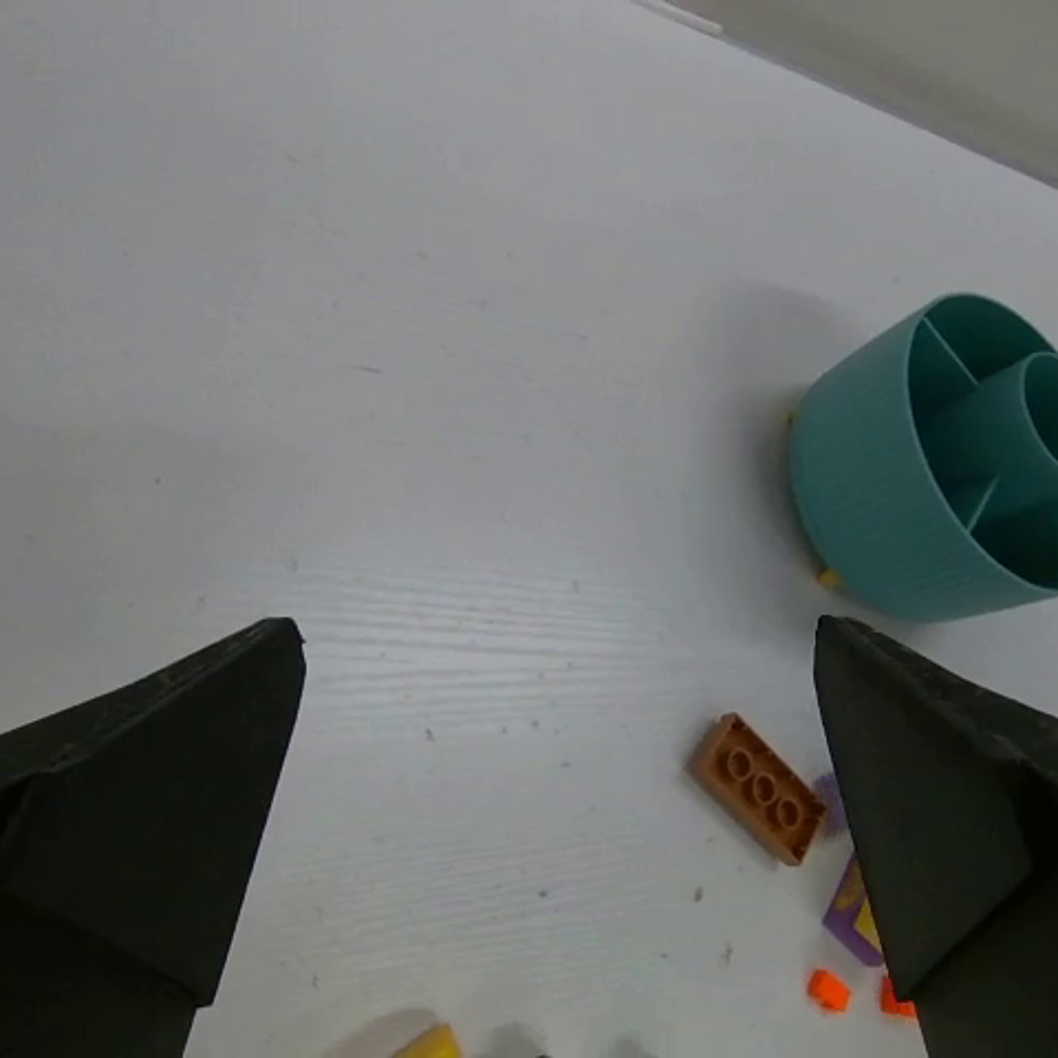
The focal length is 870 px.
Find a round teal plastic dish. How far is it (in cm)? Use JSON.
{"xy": [911, 519], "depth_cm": 36.7}
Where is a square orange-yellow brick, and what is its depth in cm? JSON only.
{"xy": [827, 990], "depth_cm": 36.2}
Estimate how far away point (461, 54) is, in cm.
42.8
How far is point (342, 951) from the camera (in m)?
0.284
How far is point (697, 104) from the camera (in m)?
0.507
